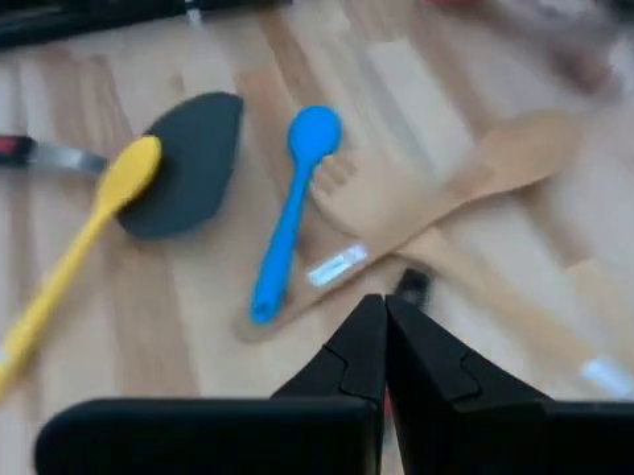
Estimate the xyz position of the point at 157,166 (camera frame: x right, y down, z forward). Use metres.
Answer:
(-0.118, -0.053, 0.328)

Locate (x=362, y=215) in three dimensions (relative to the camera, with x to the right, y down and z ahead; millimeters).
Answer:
(35, -16, 324)

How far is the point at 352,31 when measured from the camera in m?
0.427

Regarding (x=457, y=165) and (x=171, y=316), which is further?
(x=457, y=165)

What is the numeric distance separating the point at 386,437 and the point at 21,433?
217 millimetres

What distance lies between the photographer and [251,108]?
1.250 feet

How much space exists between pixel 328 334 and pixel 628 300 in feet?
0.709

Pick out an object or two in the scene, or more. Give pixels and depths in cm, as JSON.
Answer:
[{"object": "blue spoon", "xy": [291, 211], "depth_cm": 31.1}]

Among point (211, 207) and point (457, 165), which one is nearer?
point (211, 207)

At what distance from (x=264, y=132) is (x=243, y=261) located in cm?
12.0

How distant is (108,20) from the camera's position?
0.426 m

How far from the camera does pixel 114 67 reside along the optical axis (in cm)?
40.6

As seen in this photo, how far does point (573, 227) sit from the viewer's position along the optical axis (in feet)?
1.052

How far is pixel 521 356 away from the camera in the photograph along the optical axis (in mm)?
276

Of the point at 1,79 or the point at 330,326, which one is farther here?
the point at 1,79

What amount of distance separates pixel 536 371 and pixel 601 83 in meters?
0.285

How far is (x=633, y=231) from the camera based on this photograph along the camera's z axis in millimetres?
318

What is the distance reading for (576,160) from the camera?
35.0 centimetres
